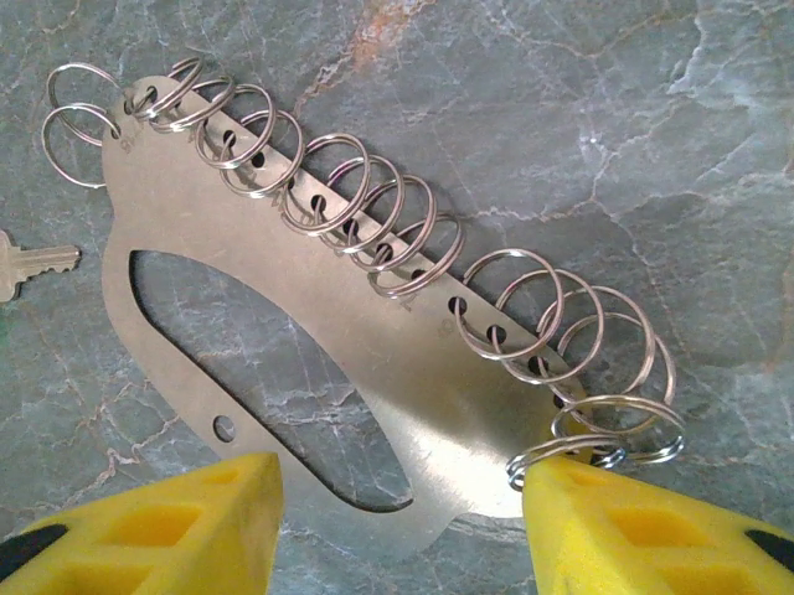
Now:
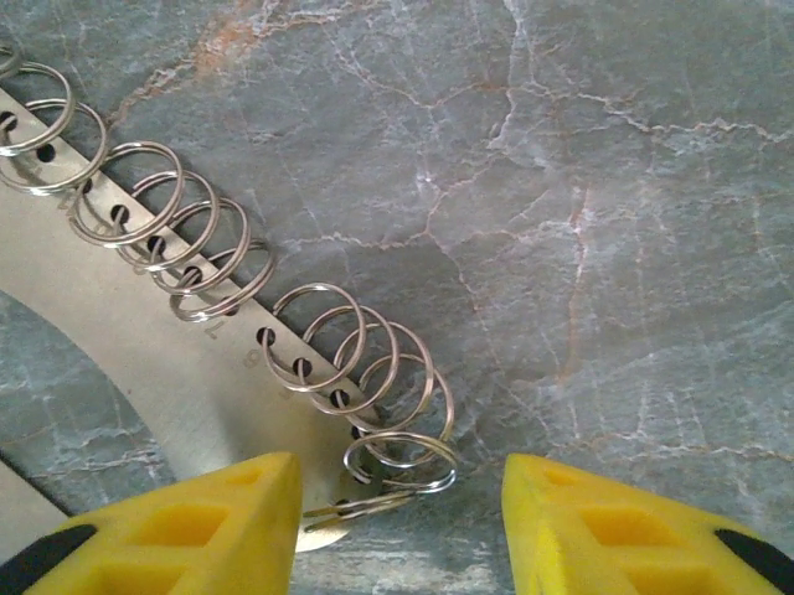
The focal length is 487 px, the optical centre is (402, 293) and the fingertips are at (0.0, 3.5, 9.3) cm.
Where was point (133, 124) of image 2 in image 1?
[306, 121]
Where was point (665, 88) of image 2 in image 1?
out of view
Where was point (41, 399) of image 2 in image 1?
[252, 364]
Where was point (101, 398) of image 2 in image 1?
[294, 365]
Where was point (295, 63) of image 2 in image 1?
[446, 35]
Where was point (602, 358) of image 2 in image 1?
out of view
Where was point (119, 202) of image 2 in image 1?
[317, 193]
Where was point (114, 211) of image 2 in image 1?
[314, 201]
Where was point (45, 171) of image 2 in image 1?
[259, 176]
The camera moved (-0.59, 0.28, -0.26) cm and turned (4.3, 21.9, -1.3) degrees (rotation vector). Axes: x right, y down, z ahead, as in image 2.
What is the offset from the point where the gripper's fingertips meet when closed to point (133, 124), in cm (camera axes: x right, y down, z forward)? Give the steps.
In image 1: (306, 121)
Lens distortion: small
Without the rotation = (306, 121) rotated by (-4.3, -21.9, 1.3) degrees = (95, 132)
Disparity in x = 95 - 133 = -38 px
Pixels from centre = 95 - 402 = -307 px
Depth = (focal length * move right - pixels from centre * move ahead) / disparity = (487 * (-0.59) - (-307) * (-0.26)) / (-38) = (-287.33 - 79.82) / (-38) = -367.15 / (-38) = 9.7 cm
Right of the camera = (x - centre x) * depth / focal length = (133 - 402) * 9.7 / 487 = -5.4 cm
Down from the camera = (y - centre y) * depth / focal length = (124 - 293) * 9.7 / 487 = -3.4 cm
From the fingertips = (right, down, depth) - fingertips = (-5.4, -3.4, 9.7) - (0.0, 3.5, 9.3) = (-5.4, -6.9, 0.4) cm
Between the fingers? no
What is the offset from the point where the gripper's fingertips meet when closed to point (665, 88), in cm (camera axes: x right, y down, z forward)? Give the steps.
In image 1: out of view, so can't triangulate
Estimated depth ~ 10.3 cm
Right of the camera = (x - centre x) * depth / focal length = (665 - 402) * 10.3 / 487 = 5.6 cm
Down from the camera = (y - centre y) * depth / focal length = (88 - 293) * 10.3 / 487 = -4.3 cm
From the fingertips = (right, down, depth) - fingertips = (5.6, -4.3, 10.3) - (0.0, 3.5, 9.3) = (5.6, -7.8, 1.0) cm
Between the fingers? no
